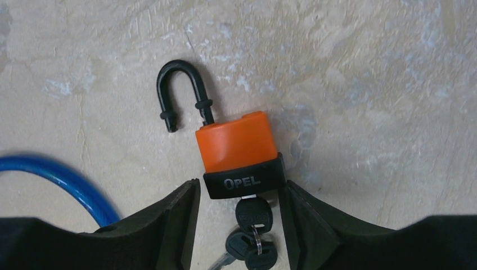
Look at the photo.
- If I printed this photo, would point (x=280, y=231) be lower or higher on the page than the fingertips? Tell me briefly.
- Point (x=280, y=231) is lower in the photo.
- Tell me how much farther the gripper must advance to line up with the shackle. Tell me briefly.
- The shackle lies ahead of the gripper tips, along the gripper axis, by 0.044 metres.
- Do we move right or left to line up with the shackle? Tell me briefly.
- With the gripper as reference, the shackle sits to the left.
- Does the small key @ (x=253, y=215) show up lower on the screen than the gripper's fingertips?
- Yes.
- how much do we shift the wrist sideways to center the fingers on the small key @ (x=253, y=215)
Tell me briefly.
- Laterally, the small key @ (x=253, y=215) lies away from the gripper tips by 0.008 metres right.
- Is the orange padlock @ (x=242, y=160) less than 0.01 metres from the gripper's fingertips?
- No.
